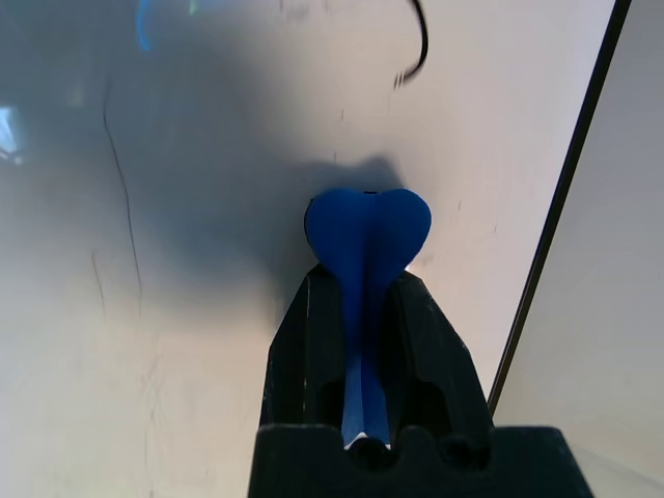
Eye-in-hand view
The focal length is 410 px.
How far is the blue eraser at <365, 239> away from the spot at <125, 25>?
approx. 0.072 metres
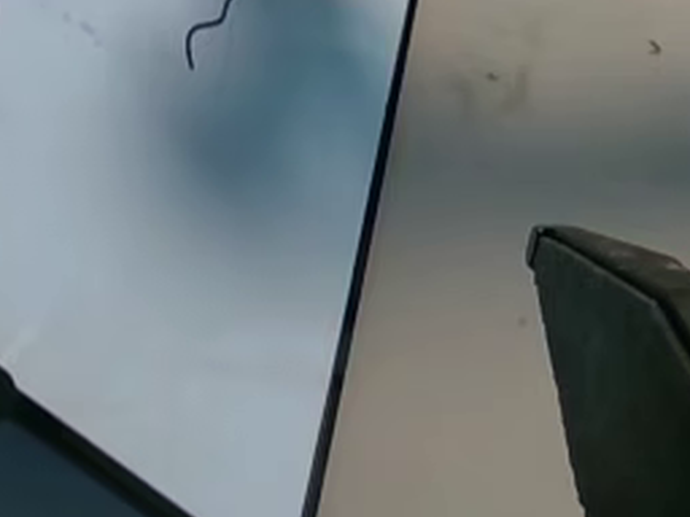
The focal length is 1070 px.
How far is the spot at <632, 378> away from the spot at <432, 203>?
approx. 0.239 metres
